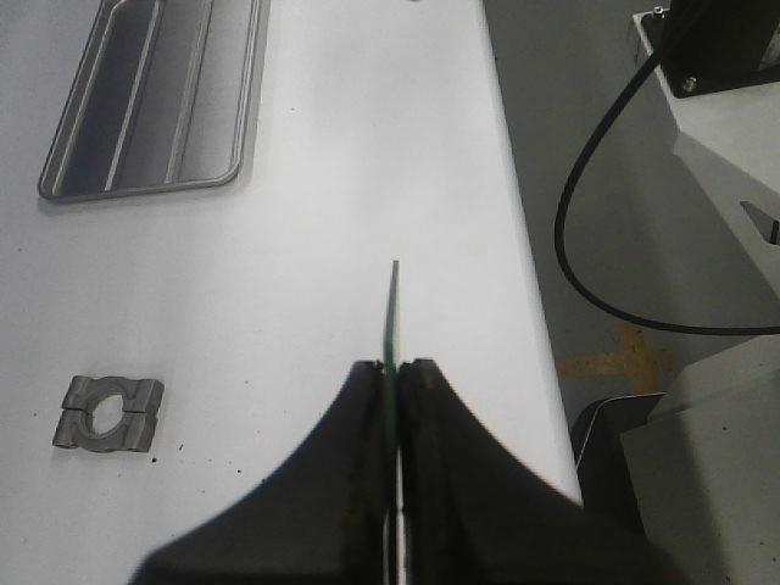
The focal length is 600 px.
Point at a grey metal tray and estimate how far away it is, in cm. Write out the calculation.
Location: (152, 122)
Edges: (67, 101), (249, 101)
Size in pixels = 249 - 67 = 182 px
Actual size ≈ 14.5 cm
Depth = focal length * actual size / size in pixels = 600 * 14.5 / 182 = 47.8 cm
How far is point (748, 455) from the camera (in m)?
0.58
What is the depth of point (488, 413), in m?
0.31
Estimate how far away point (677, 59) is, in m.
0.39
